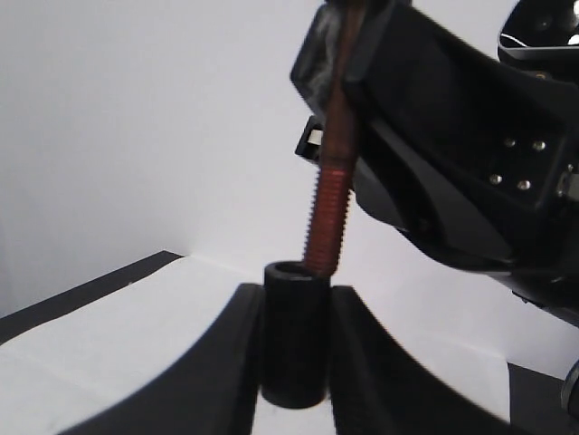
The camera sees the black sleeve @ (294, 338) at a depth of four inches.
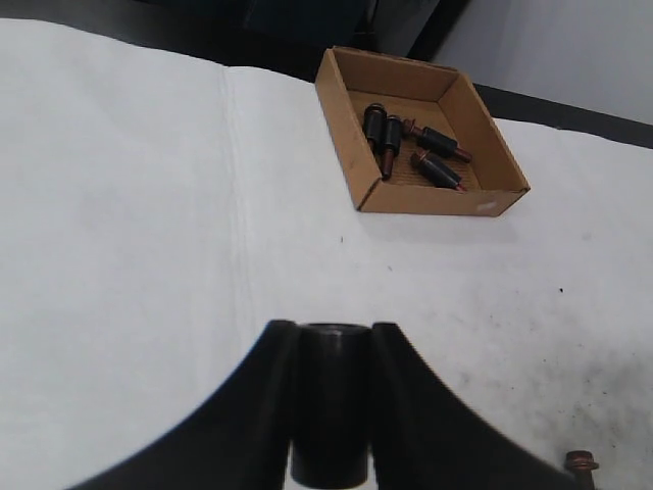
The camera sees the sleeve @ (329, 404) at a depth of four inches.
